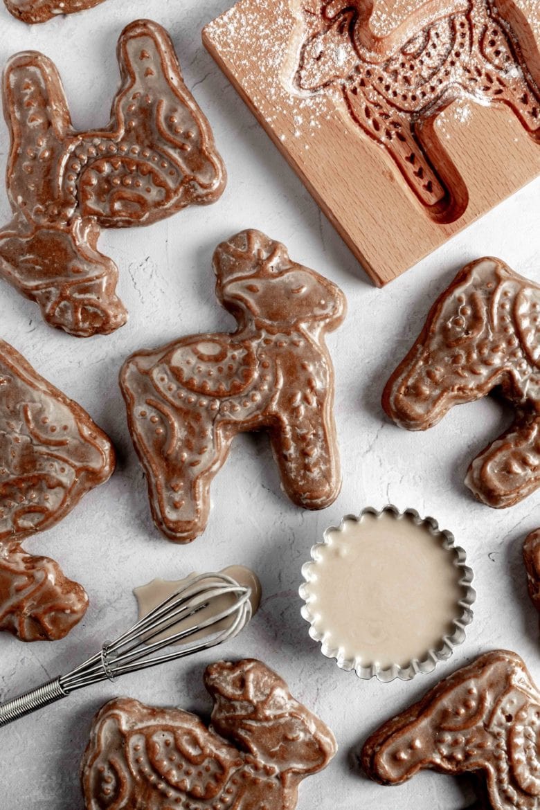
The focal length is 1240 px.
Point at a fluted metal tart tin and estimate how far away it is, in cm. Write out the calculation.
Position in the image: (362, 657)
Endpoints: (310, 628), (472, 576)
Span in pixels = √((472 − 310)² + (628 − 576)²) = 170 px
Real span ≈ 6.5 cm
Depth = focal length × real span / span in pixels = 1240 × 6.5 / 170 = 47.4 cm
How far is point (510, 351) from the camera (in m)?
0.486
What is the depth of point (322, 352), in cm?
48.3
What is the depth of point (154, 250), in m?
0.490
